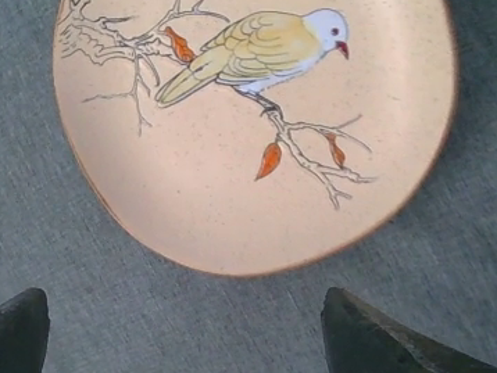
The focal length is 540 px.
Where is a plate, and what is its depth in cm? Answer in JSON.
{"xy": [256, 60], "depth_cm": 27.6}
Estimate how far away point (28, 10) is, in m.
0.320
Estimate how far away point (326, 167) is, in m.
0.275
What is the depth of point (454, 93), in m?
0.235
